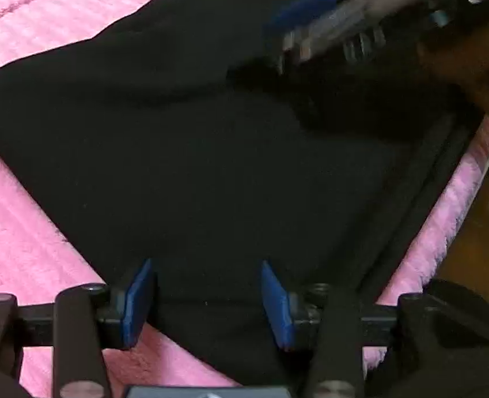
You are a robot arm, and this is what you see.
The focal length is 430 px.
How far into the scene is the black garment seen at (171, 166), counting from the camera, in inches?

Approximately 7.3 inches.

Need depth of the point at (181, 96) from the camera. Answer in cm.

Approximately 21.3 centimetres.

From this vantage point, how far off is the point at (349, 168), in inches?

Approximately 7.7 inches.

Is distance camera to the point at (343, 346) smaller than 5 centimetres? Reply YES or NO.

NO.

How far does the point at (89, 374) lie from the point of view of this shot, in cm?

Approximately 6.8 centimetres.

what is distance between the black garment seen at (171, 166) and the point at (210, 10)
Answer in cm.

Approximately 15.0 centimetres.

